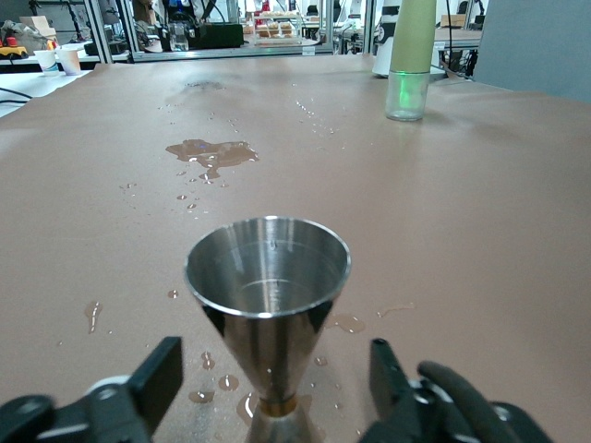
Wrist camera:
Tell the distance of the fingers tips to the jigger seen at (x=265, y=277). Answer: 5.9 centimetres
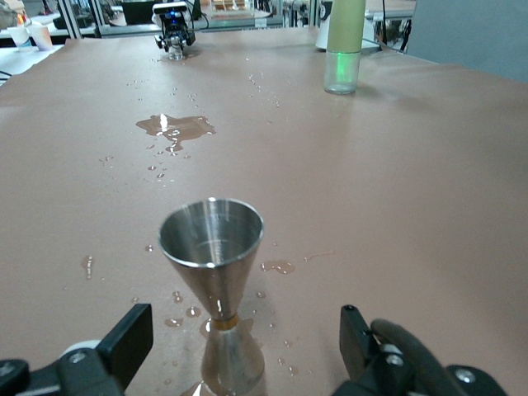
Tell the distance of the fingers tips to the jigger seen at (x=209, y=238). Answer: 4.7 centimetres
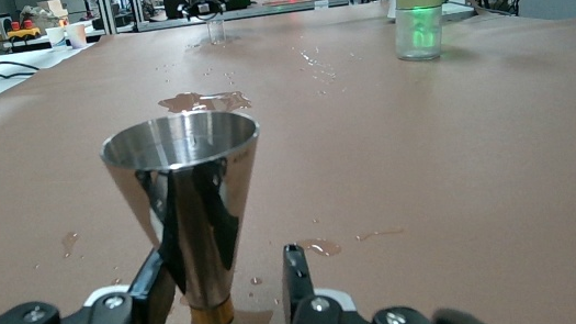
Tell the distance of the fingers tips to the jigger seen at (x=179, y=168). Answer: 8.1 centimetres
